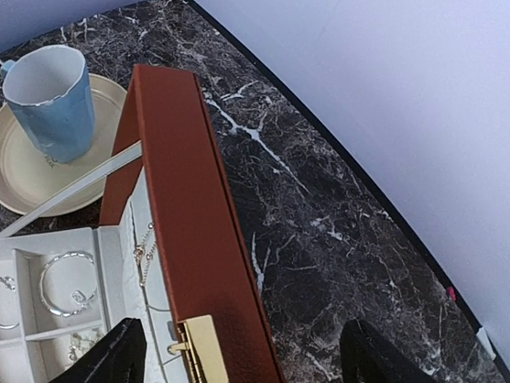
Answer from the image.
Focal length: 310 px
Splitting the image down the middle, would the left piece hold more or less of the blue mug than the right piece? more
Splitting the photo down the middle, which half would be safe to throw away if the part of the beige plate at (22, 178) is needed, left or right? right
